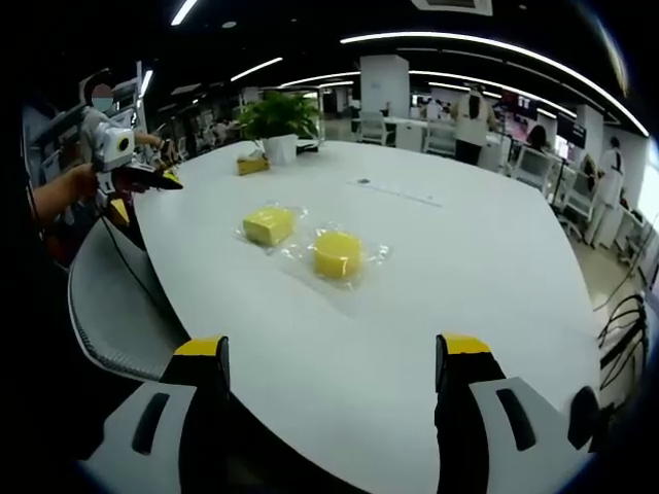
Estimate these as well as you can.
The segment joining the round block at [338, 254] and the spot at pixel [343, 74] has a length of two hundred thirty-four inches.
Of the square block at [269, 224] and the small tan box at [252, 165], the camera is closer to the square block.
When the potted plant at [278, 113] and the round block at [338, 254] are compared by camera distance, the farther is the potted plant.
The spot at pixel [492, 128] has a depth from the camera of seventy-one inches.
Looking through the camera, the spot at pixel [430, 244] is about fifteen inches away.
